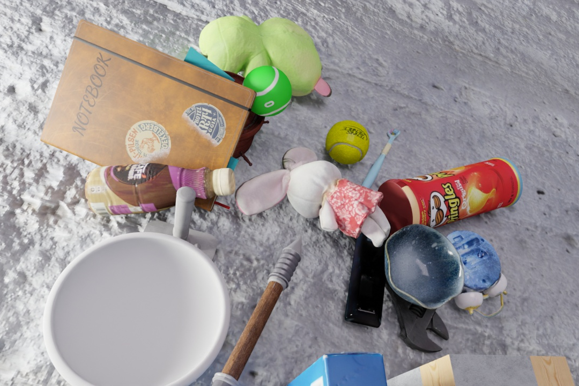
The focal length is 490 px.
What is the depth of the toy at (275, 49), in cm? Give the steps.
Edges: (198, 42), (331, 90)
Physical size across the view ≈ 22.0 cm
Apparent size = √((331 − 198)² + (90 − 42)²) = 141 px
Distance from the camera = focal length × physical size / apparent size = 490 × 22.0 / 141 = 76.5 cm
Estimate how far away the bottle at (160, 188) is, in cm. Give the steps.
Edges: (84, 192), (235, 182)
Physical size across the view ≈ 18.0 cm
Apparent size = √((235 − 84)² + (192 − 182)²) = 151 px
Distance from the camera = focal length × physical size / apparent size = 490 × 18.0 / 151 = 58.4 cm
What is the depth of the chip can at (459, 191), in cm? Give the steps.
Edges: (381, 209), (522, 181)
Physical size across the view ≈ 21.2 cm
Apparent size = √((522 − 381)² + (209 − 181)²) = 144 px
Distance from the camera = focal length × physical size / apparent size = 490 × 21.2 / 144 = 72.1 cm
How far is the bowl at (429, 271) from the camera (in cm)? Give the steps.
Edges: (424, 225), (424, 308)
Physical size across the view ≈ 10.6 cm
Apparent size = 308 − 225 = 83 px
Distance from the camera = focal length × physical size / apparent size = 490 × 10.6 / 83 = 62.6 cm
